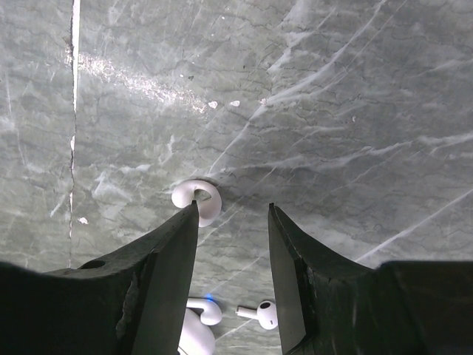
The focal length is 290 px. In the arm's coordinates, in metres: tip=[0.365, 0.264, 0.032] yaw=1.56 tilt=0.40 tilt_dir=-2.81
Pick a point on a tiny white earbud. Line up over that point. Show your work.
Tiny white earbud: pixel (264, 313)
Where the gripper would land: (237, 194)
Gap right in the image ≈ 0.019 m
Gap up in the image ≈ -0.092 m
Image right, in the arm's axes = (cos(yaw), sin(yaw)) = (cos(1.56), sin(1.56)) = (0.011, 1.000)
Image up, in the arm's axes = (-sin(yaw), cos(yaw)) = (-1.000, 0.011)
Move = gap right × image right + gap up × image up = 0.019 × (0.011, 1.000) + (-0.092) × (-1.000, 0.011) = (0.092, 0.018) m
Goal = tip + move = (0.365, 0.264) + (0.092, 0.018) = (0.457, 0.282) m
Length of the move = √(0.092² + 0.018²) = 0.094 m
Lined up before moving (within 0.02 m)? 0.094 ≥ 0.02, so no
